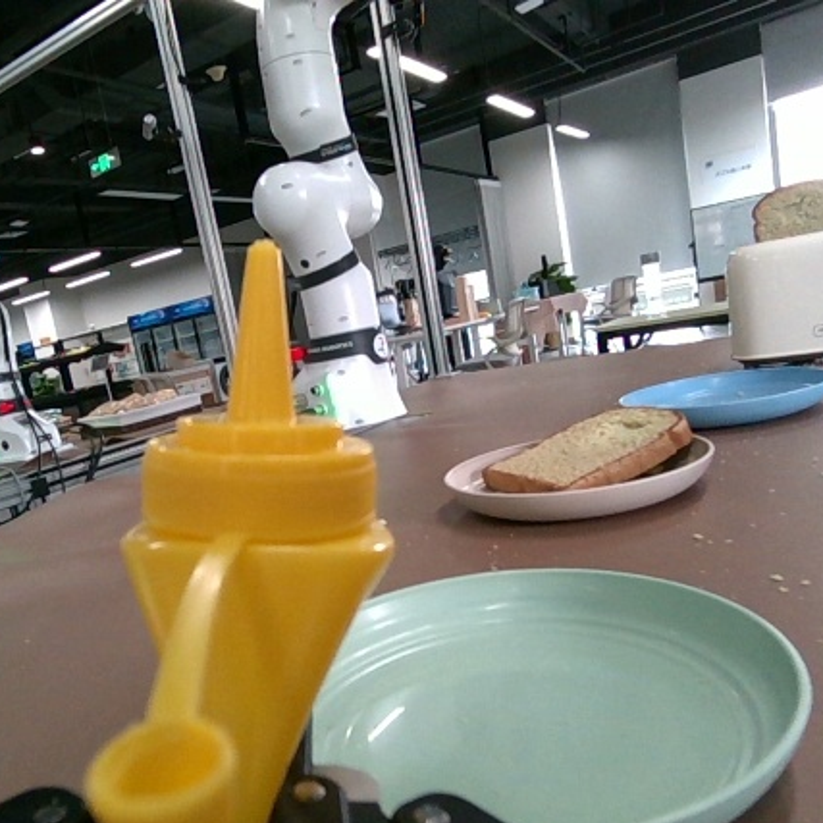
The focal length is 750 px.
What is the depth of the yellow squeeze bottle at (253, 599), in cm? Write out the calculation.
True size ≈ 3.6 cm
Endpoints: (124, 553), (343, 632)
Apparent size = √((343 − 124)² + (632 − 553)²) = 233 px
Distance = focal length × true size ÷ apparent size = 750 × 3.6 ÷ 233 = 11.6 cm
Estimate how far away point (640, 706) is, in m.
0.269
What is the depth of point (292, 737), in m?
0.118
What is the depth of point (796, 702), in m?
0.218
